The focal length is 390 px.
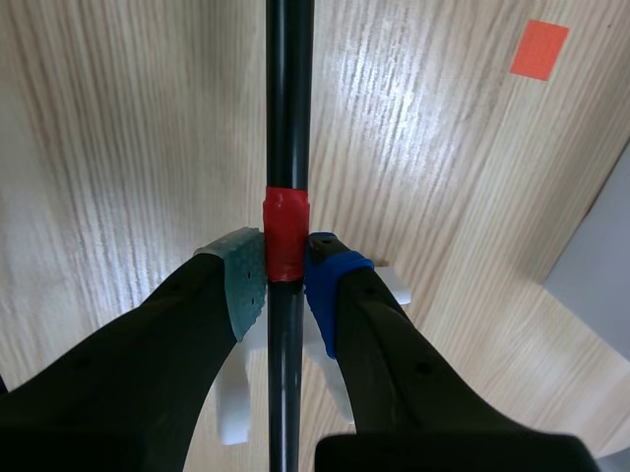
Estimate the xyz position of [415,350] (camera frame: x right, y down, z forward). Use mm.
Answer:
(16, 20, 66)

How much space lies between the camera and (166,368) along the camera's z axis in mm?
70

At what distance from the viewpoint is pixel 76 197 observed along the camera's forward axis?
0.131 m

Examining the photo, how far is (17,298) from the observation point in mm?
147

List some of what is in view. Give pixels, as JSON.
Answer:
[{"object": "red band", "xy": [286, 235]}]

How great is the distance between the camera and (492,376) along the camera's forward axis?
0.917 ft

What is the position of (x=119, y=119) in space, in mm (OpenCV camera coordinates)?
(-64, -37, 122)

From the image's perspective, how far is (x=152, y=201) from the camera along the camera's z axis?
5.50 inches

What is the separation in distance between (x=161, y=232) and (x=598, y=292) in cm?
21.3

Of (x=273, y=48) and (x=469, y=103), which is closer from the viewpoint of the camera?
(x=273, y=48)

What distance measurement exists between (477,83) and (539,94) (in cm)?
3.2

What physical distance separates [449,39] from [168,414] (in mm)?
141

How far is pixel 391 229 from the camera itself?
177 millimetres

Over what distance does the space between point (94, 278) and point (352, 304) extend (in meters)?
0.119

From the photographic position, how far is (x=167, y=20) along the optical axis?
11.0 centimetres

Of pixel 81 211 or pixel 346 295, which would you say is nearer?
pixel 346 295

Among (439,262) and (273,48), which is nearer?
(273,48)

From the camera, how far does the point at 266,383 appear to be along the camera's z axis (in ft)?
0.704
